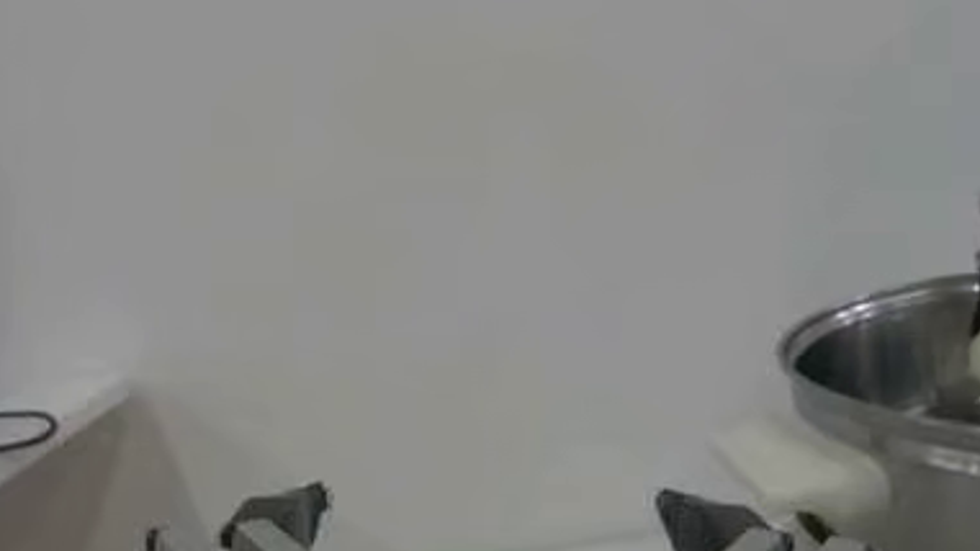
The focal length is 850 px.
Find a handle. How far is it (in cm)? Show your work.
Pixel: (803, 472)
Opposite edges: (721, 438), (875, 515)
Span in pixels = sqrt((875 - 721)^2 + (515 - 438)^2) = 172 px
Actual span ≈ 7.4 cm
Depth = focal length * actual span / span in pixels = 850 * 7.4 / 172 = 36.6 cm
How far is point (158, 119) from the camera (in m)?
0.698
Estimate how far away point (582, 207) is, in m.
0.676
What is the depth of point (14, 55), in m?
0.704
